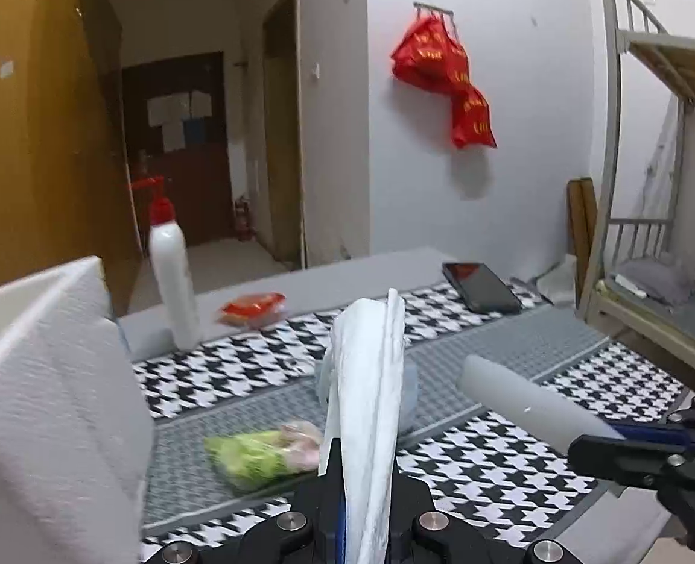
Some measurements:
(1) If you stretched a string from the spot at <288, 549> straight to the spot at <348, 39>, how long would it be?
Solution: It's about 1.69 meters.
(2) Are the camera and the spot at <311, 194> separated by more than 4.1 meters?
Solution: no
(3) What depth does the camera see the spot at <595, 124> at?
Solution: Approximately 1.86 meters.
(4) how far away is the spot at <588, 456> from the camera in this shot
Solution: I'd say 0.11 meters.
